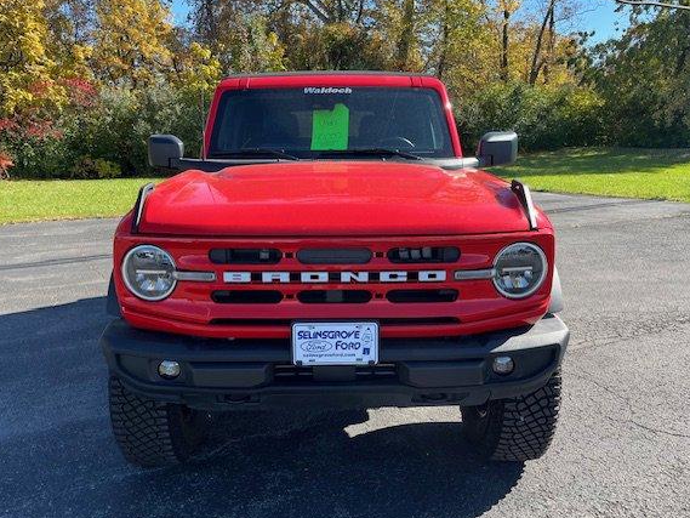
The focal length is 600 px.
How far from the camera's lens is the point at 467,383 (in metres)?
2.25

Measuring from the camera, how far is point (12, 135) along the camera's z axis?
20.3 m

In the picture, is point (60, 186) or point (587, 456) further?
point (60, 186)

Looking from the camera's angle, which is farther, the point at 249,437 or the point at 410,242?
the point at 249,437

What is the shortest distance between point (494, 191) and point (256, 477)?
67.3 inches

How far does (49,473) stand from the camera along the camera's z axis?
9.19 feet

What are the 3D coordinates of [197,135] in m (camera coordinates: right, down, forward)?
(-5.69, -4.75, 22.88)

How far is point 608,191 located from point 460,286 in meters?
13.9

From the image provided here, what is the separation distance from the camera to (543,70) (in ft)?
135

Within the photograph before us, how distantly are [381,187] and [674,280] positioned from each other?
5005 mm

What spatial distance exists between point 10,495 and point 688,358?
166 inches

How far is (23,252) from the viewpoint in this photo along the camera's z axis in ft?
26.5

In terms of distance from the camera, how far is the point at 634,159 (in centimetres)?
2405

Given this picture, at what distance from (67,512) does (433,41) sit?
3244 centimetres

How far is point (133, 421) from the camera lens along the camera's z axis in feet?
8.58

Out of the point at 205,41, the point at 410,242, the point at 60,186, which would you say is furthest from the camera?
the point at 205,41

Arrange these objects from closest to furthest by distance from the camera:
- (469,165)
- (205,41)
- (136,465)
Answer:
(136,465) < (469,165) < (205,41)

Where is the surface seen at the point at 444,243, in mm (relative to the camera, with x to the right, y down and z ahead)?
(375, -60, 2274)

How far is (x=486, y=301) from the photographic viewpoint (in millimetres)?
2339

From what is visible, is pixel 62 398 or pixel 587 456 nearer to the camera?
pixel 587 456

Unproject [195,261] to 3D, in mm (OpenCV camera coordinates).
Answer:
(-571, 9, 2277)

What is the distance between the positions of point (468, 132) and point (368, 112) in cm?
2542

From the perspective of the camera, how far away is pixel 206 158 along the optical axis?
3704 mm
